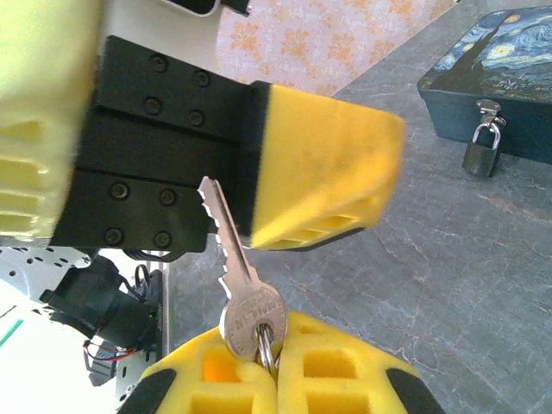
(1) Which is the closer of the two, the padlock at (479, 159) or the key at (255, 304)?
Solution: the key
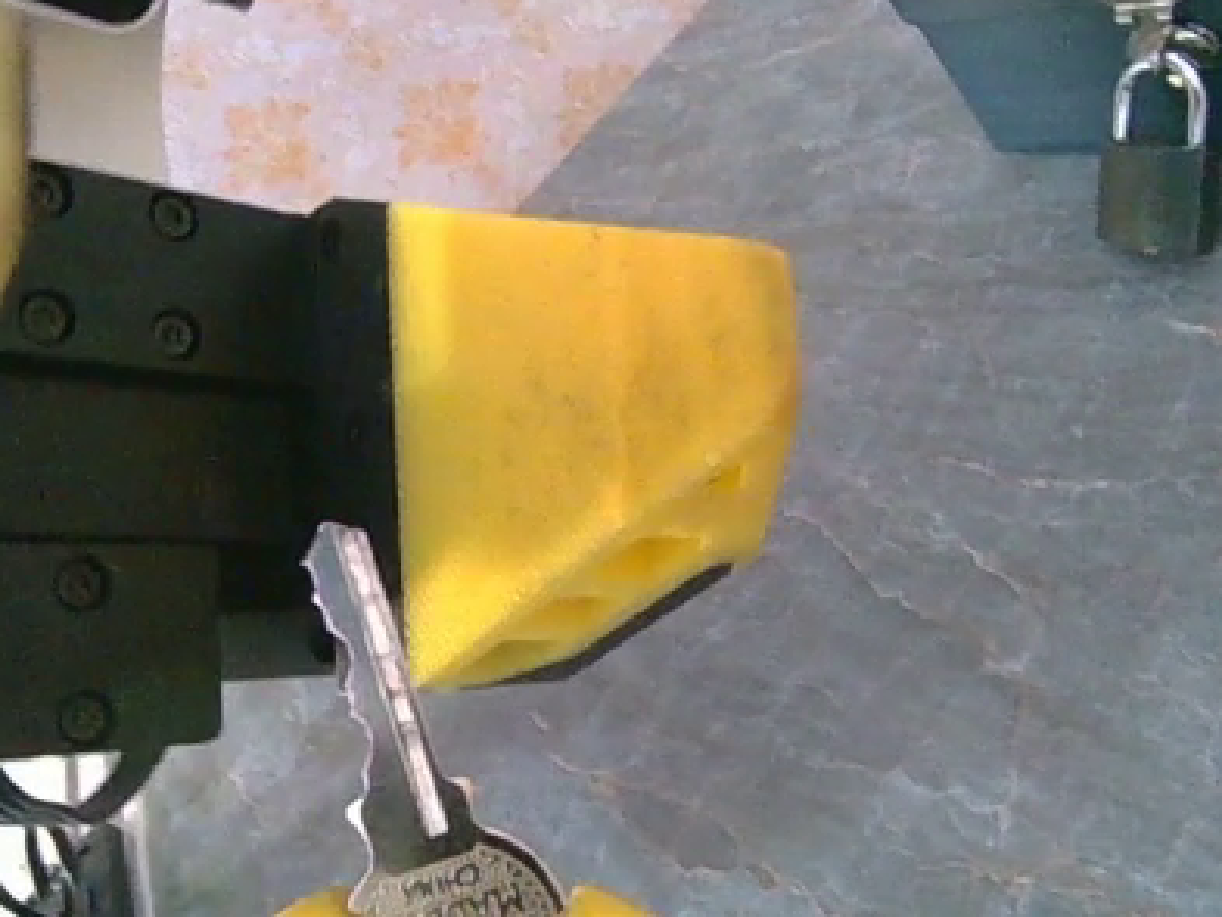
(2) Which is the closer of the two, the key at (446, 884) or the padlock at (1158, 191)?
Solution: the key
